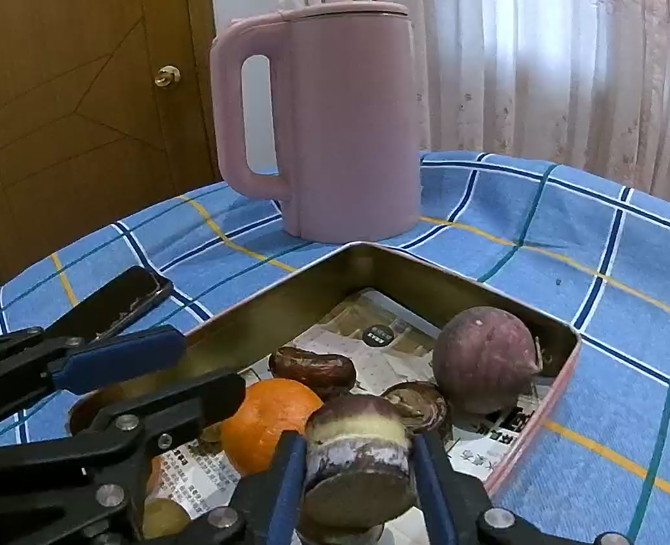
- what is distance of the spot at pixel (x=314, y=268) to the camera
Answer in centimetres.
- Maybe 22.9 centimetres.
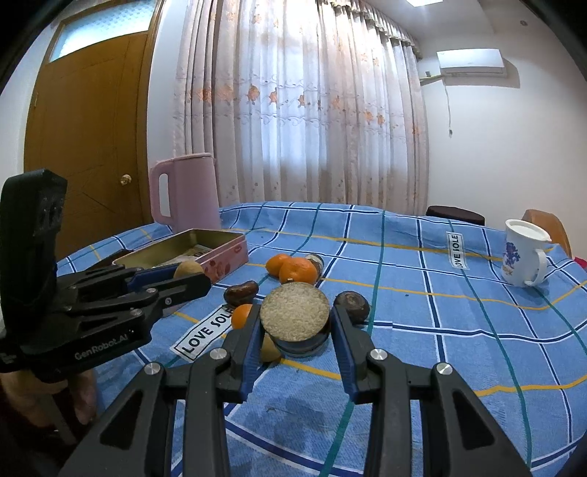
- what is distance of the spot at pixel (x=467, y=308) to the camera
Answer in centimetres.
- Maybe 21.5 centimetres.
